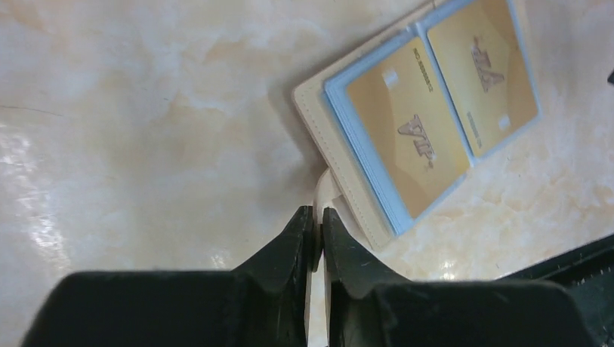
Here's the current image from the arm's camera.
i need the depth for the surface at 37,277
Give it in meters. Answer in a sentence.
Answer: From the lens, the surface at 37,277 is about 0.145 m away.
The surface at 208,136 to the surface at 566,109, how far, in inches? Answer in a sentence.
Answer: Between the surface at 208,136 and the surface at 566,109, the distance is 9.9 in.
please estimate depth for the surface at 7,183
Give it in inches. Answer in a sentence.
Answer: The surface at 7,183 appears at a camera distance of 5.3 in.
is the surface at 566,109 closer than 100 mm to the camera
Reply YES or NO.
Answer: NO
